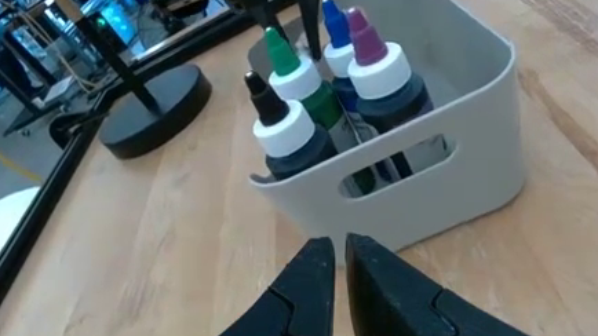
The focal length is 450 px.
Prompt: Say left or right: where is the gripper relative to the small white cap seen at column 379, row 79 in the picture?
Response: left

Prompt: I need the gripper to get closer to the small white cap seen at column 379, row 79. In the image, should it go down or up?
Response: up

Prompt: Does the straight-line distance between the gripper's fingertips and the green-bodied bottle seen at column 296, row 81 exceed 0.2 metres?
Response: no

